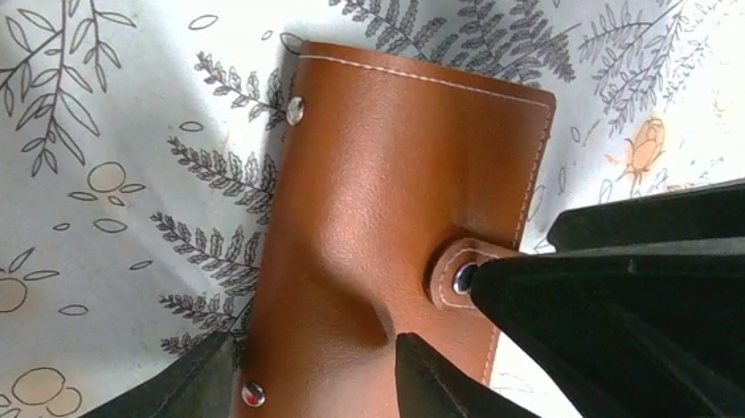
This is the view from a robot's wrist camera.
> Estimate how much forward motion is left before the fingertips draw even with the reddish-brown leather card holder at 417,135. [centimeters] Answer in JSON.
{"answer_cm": 3.4}
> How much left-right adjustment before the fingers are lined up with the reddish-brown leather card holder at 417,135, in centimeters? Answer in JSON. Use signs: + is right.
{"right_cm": 2.5}
